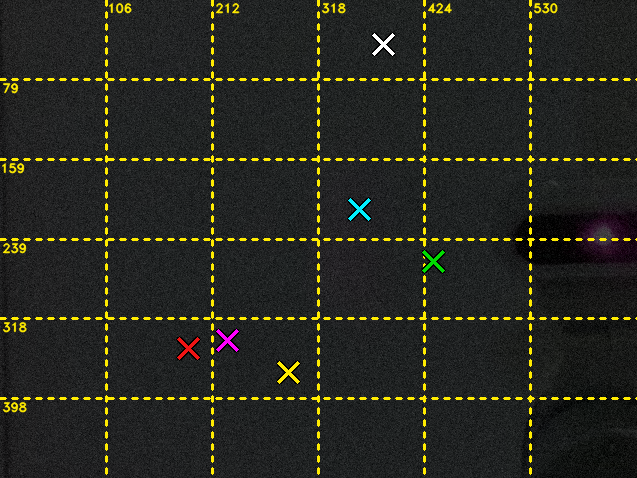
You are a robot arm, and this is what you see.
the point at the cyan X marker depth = 0.861 m.
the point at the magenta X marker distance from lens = 0.882 m.
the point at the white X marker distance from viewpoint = 0.850 m.
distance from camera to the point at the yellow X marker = 0.875 m.
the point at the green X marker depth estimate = 0.854 m.
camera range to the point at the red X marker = 0.887 m.
